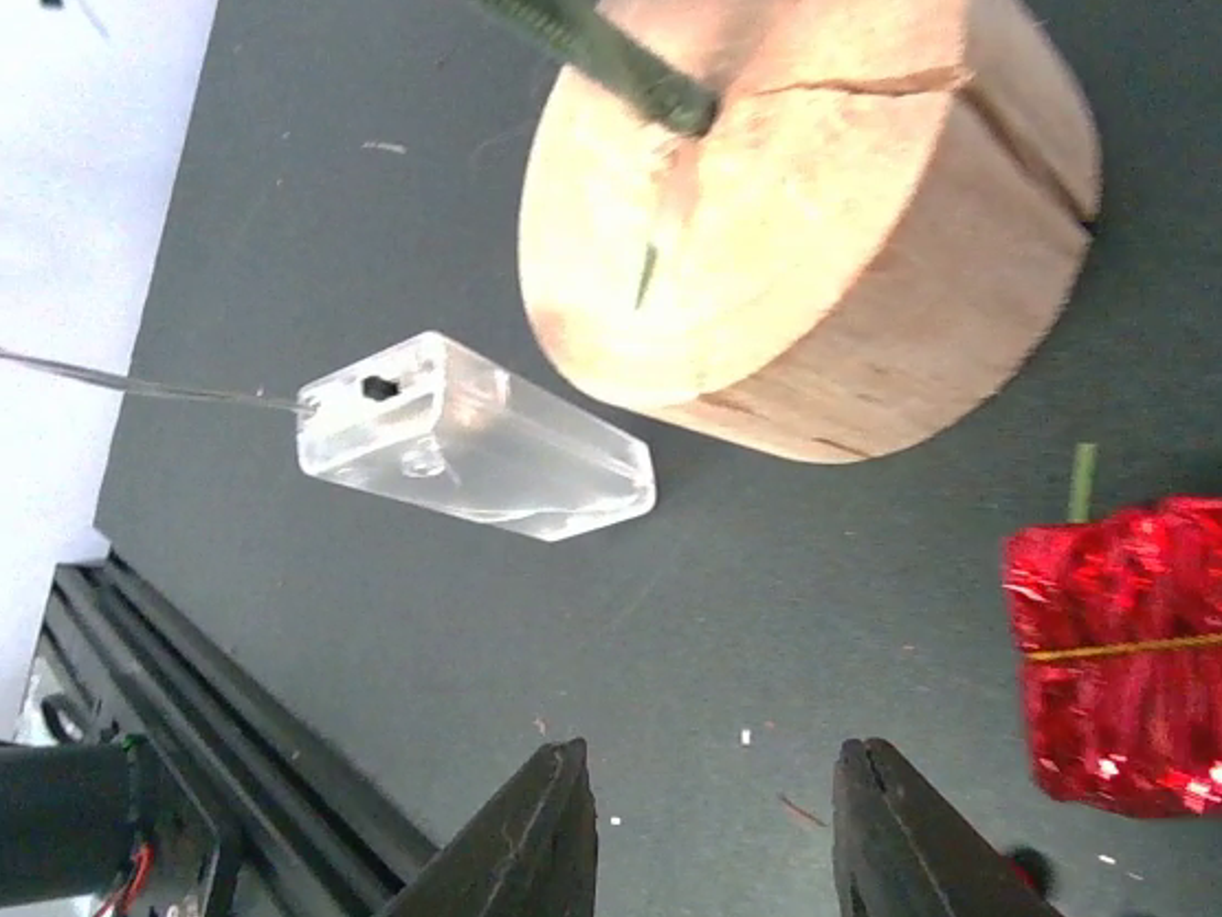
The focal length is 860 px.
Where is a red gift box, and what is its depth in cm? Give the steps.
Pixel: (1198, 680)
Edge pixels: (1202, 500), (1213, 812)
Apparent size = √((1213 − 1202)² + (812 − 500)²) = 312 px
Actual size ≈ 3.3 cm
Depth = focal length × actual size / apparent size = 860 × 3.3 / 312 = 9.1 cm
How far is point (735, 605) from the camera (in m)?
0.18
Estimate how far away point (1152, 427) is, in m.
0.13
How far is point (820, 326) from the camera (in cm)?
11.8
